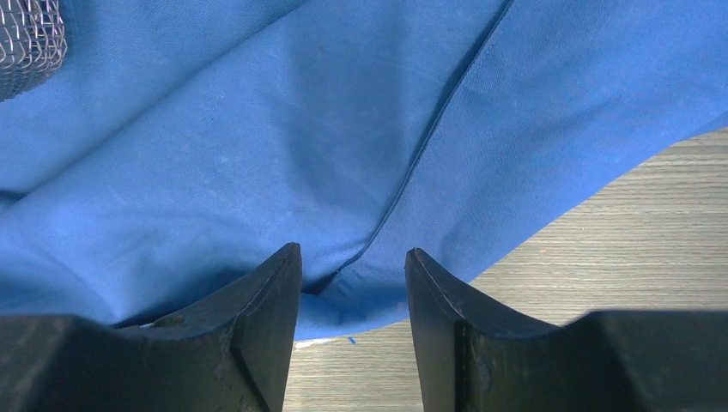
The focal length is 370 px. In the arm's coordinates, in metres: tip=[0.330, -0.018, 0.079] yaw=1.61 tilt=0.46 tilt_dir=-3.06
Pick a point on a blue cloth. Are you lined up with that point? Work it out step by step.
Blue cloth: at (362, 129)
Where the gripper would land: (354, 208)
Error right in the image ~ 0.004 m
Error up in the image ~ 0.041 m
Image right, in the arm's axes = (cos(yaw), sin(yaw)) = (cos(1.61), sin(1.61)) = (-0.039, 0.999)
Image up, in the arm's axes = (-sin(yaw), cos(yaw)) = (-0.999, -0.039)
Move = error right * image right + error up * image up = 0.004 * (-0.039, 0.999) + 0.041 * (-0.999, -0.039) = (-0.041, 0.002) m
Target = tip + move = (0.330, -0.018) + (-0.041, 0.002) = (0.289, -0.016) m
Distance to move = sqrt((-0.041)**2 + 0.002**2) = 0.041 m
Lined up (within 0.02 m)? 0.041 >= 0.02, so no
